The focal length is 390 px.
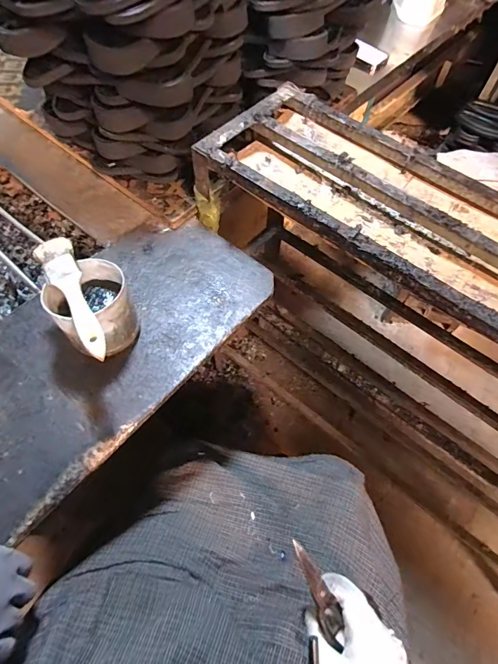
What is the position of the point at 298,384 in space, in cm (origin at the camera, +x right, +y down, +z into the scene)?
(16.2, 17.0, 128.6)

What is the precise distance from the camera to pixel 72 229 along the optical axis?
0.787m

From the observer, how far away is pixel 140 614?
453 millimetres

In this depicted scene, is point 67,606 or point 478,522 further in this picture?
point 478,522

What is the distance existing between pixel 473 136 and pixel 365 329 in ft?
3.296

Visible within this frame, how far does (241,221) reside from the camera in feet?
3.709

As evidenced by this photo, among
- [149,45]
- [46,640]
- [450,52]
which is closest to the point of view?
[46,640]

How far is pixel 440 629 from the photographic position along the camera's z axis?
3.419 ft

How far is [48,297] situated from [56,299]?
1.1 centimetres

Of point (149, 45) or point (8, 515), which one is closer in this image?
point (8, 515)

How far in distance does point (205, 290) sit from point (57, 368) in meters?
0.218

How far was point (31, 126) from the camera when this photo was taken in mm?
750

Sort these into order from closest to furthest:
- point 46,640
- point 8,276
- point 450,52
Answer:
point 46,640 → point 8,276 → point 450,52

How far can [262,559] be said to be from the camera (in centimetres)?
53.7

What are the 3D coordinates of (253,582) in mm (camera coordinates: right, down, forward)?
(6, 315, 515)

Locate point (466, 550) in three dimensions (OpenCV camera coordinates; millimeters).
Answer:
(596, 596, 1090)

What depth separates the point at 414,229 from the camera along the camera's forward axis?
536 millimetres

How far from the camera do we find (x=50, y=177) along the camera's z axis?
732 millimetres

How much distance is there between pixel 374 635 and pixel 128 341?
42.0 cm

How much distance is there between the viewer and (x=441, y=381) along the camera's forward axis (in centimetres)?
73.4

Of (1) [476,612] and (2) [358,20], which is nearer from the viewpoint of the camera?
(2) [358,20]

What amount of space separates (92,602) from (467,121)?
164.0cm

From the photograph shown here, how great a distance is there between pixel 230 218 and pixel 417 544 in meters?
1.054
